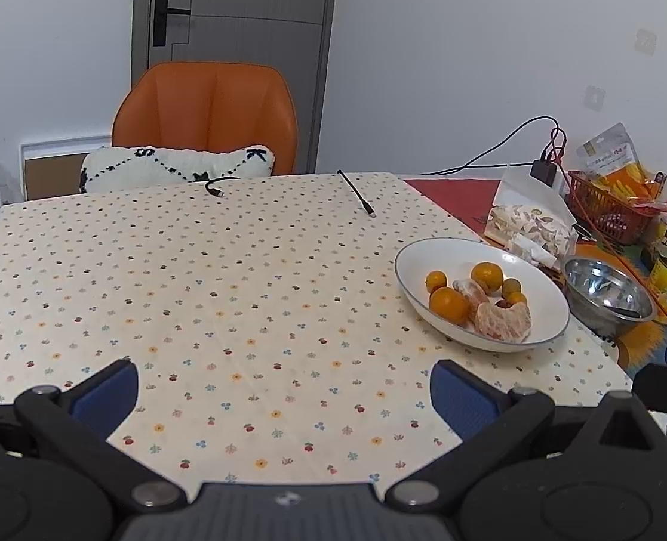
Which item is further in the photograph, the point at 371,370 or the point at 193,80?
the point at 193,80

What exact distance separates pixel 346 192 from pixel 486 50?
2.525ft

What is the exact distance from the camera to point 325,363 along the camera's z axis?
385 millimetres

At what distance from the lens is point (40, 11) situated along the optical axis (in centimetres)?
121.3

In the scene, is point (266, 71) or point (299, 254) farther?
point (266, 71)

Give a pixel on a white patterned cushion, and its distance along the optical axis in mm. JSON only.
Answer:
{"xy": [178, 164], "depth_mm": 984}

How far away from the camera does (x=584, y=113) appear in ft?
2.977

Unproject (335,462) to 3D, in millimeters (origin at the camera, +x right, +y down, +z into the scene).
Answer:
(4, 137, 297)

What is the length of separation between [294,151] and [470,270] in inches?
24.98

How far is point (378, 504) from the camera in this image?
0.193 feet

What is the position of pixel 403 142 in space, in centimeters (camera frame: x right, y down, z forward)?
(25.8, -46.0, 154.9)

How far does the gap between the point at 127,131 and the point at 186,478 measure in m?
0.957

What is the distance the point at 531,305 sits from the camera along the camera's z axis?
19.35 inches

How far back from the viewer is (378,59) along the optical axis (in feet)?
5.203

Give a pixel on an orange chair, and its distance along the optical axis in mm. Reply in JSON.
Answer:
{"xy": [205, 123], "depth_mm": 1076}

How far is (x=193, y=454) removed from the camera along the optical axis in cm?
28.1

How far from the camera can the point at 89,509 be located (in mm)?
50

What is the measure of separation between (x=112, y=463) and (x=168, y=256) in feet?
1.522

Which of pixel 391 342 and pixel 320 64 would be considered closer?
pixel 391 342
